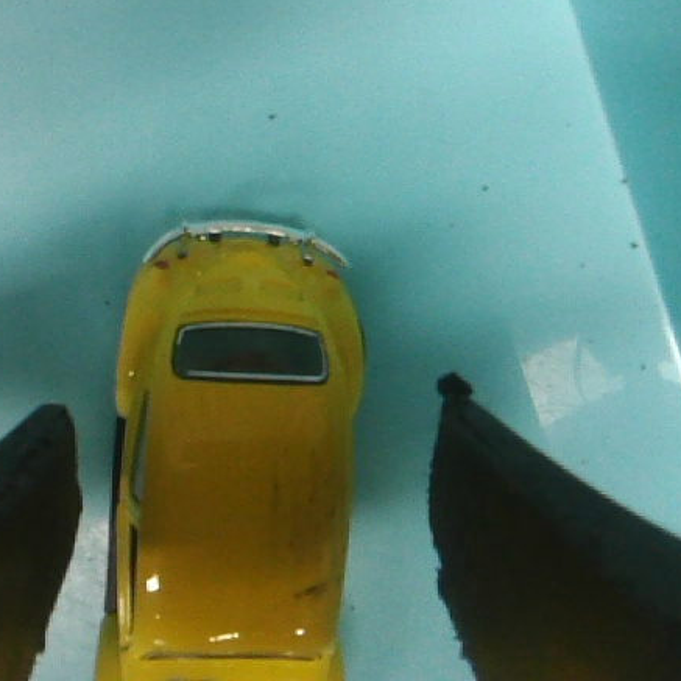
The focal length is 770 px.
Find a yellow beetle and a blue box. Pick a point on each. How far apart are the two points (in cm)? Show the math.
Yellow beetle: pixel (239, 477), depth: about 11.9 cm
Blue box: pixel (64, 119), depth: about 15.3 cm
Difference across the image: about 7.2 cm
Depth difference = 15.3 - 11.9 = 3.4 cm
Distance = sqrt(difference across the image^2 + depth difference^2) = sqrt(7.2^2 + 3.4^2) = 8.0 cm
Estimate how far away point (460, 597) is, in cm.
9.5
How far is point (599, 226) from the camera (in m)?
0.164
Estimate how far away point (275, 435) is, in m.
0.120
